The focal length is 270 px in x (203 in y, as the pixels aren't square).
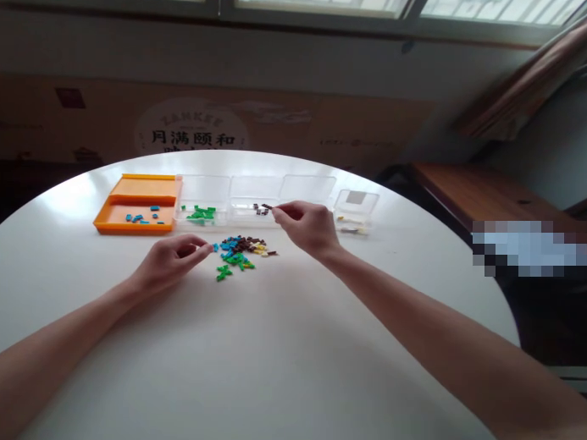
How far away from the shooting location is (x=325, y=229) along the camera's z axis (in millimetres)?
351

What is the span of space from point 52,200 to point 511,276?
52.07 inches

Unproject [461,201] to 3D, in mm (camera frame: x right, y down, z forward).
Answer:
(623, -91, 1240)

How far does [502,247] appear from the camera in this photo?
105.6 cm

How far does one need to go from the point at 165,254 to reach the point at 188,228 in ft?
0.435

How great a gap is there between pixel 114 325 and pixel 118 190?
1.085 feet

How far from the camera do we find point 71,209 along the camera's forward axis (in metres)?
0.396

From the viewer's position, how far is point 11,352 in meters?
0.181

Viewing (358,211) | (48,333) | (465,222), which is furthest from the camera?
(465,222)

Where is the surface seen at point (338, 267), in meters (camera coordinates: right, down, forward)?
(0.049, 0.073, 0.328)

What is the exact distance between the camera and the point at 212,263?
0.378 metres

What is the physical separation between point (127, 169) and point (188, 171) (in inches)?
5.42

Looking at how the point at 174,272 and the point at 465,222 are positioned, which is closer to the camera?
the point at 174,272

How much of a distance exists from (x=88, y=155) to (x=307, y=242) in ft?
4.602

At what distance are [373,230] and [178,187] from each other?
38.8 centimetres

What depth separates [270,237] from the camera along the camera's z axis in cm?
44.9

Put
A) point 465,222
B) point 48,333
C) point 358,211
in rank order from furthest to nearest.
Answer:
point 465,222
point 358,211
point 48,333

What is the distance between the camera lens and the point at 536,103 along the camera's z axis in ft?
4.359

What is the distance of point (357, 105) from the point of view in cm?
127.9

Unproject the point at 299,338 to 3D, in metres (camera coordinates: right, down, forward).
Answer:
(0.005, 0.184, 0.317)

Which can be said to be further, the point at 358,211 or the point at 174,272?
the point at 358,211

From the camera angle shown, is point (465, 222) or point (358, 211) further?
point (465, 222)

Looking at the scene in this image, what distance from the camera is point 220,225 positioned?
17.73 inches
